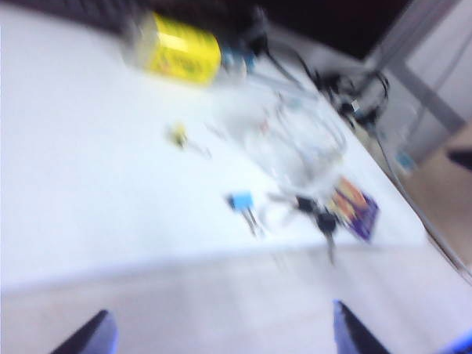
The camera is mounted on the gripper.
The TCP must translate sideways to align with the box near (300, 137), by 5.6cm right.
In the gripper's forward direction, the gap from the tips to the box near (300, 137) measures 30.8cm.
